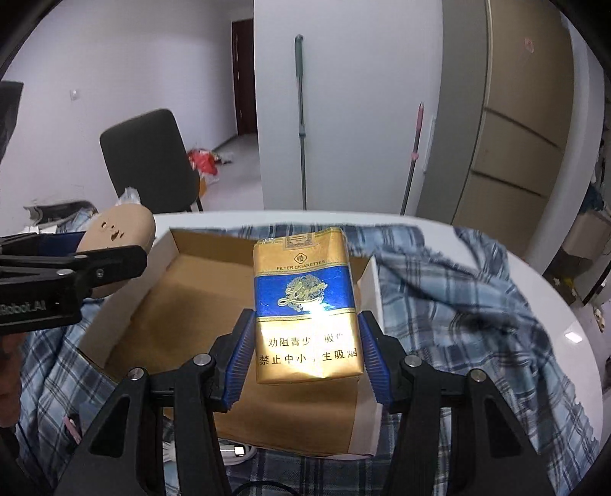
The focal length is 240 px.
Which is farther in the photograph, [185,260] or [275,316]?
[185,260]

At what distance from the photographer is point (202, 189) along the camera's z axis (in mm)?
1944

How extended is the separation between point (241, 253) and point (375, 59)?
1.160 m

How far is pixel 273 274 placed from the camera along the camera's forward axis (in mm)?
129

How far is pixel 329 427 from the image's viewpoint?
0.138 m

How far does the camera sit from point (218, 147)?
121.19 inches

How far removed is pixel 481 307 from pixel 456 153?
88.9 cm

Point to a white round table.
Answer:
[573,336]

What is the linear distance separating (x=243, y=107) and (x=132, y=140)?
129.64 inches

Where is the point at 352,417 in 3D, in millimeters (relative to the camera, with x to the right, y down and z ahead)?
(36, 122, 144)

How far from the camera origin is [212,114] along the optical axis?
266.4 cm

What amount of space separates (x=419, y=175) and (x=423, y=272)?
118.3cm

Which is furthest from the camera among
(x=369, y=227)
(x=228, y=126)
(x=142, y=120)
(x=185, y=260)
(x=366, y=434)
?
(x=228, y=126)

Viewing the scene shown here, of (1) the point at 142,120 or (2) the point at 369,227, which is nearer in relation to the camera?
(2) the point at 369,227

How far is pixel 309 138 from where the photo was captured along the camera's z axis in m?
1.126

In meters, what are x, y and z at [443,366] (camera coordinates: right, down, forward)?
(0.123, 0.099, 0.163)

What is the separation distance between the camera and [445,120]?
82.3cm

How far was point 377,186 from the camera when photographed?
1.249m
